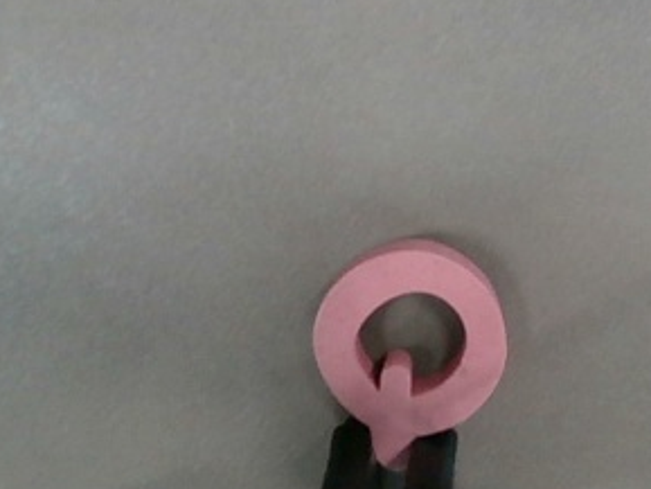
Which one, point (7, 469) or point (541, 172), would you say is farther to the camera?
point (7, 469)

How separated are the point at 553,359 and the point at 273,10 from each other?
0.261ft

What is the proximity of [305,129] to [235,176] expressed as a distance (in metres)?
0.015

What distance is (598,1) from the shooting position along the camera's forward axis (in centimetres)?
14.2

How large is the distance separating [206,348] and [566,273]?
66mm

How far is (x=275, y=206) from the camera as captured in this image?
157mm

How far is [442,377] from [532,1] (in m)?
0.067

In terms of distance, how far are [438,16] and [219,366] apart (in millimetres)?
74

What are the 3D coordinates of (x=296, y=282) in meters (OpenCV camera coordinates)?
(-0.005, 0.007, 0.160)

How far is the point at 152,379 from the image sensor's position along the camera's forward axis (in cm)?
16.8

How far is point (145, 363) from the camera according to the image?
167 millimetres

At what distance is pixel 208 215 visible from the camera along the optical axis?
0.160 meters

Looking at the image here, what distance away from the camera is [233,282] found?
0.530 ft

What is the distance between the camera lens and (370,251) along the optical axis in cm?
15.4

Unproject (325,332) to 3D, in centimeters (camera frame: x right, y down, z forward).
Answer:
(0.0, 1.5, 15.3)

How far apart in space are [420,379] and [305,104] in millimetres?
53

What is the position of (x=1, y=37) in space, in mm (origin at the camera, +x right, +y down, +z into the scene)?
(-56, -36, 158)

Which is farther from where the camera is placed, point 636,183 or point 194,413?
point 194,413

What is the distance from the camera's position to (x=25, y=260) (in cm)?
16.6

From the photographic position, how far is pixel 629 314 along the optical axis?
0.153 meters
